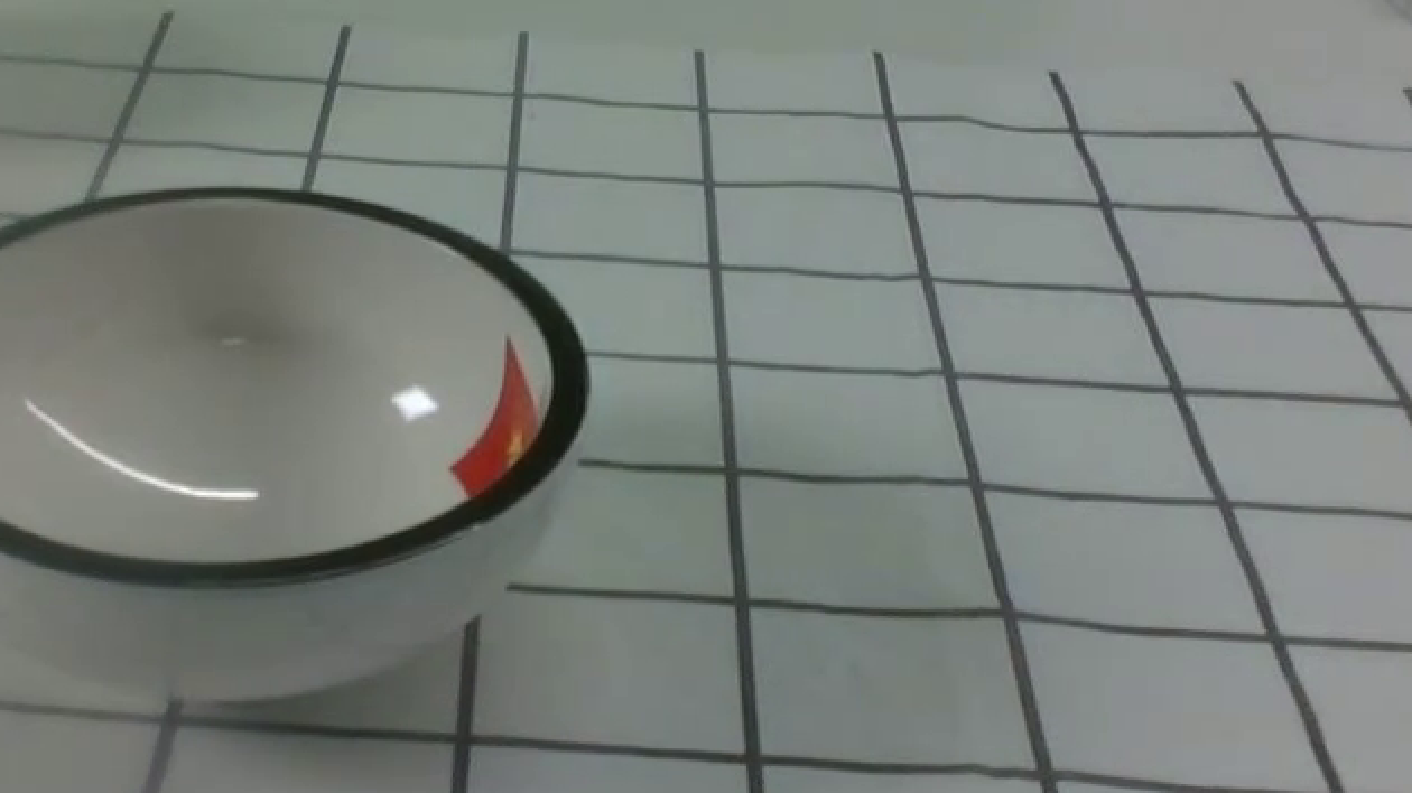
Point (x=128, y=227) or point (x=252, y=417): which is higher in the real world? It's point (x=128, y=227).
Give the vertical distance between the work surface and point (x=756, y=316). Its height is 0.0 cm.
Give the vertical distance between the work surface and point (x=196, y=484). It's 1.7 cm up.
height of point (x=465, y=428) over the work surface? It's 2.8 cm up.
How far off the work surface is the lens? It's 23.1 cm up.
